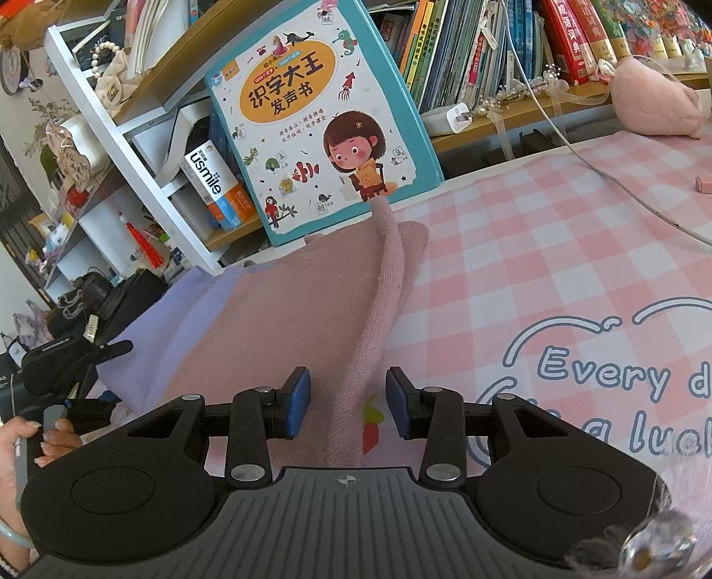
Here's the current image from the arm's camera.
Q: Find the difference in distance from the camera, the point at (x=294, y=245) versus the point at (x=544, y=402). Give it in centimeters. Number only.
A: 30.0
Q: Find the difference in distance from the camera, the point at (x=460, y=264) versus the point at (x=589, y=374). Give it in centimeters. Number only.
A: 10.5
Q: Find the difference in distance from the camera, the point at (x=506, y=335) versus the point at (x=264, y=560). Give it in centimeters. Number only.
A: 11.7
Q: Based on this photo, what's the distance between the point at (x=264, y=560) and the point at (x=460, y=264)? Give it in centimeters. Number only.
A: 20.9
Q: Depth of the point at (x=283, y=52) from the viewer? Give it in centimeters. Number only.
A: 32.1
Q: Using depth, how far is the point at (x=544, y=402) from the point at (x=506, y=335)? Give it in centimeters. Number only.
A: 4.5
